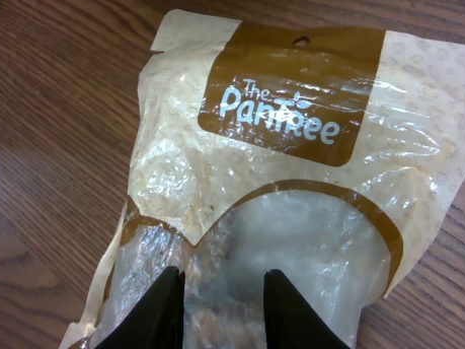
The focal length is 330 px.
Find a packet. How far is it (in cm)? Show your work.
Location: (312, 129)
Edge pixels: (128, 176), (443, 218)
Size in pixels = sqrt((443 - 128)**2 + (218 - 176)**2) = 318 px
Real size ~ 13.3 cm
Distance from the camera = focal length * real size / size in pixels = 330 * 13.3 / 318 = 13.8 cm
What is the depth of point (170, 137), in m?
0.149
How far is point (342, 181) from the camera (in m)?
0.135
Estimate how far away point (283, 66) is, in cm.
14.6
